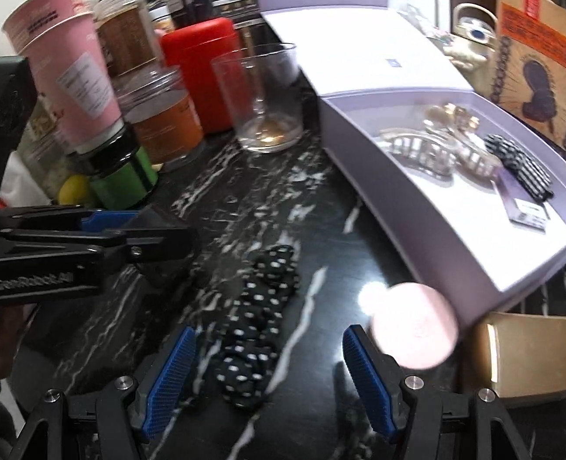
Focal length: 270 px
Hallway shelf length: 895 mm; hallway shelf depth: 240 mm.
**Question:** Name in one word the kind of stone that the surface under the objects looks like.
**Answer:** Marble

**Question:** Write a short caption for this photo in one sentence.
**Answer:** A robot gripper reaches toward a black-and-white dotted fabric item beside an open lavender box of hair accessories.

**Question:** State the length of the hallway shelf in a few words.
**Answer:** 895 mm

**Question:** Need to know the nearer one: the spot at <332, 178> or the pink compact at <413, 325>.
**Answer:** pink compact at <413, 325>

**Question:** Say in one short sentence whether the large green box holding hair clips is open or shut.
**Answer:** The large box holding hair clips is open, but it is lavender rather than green.

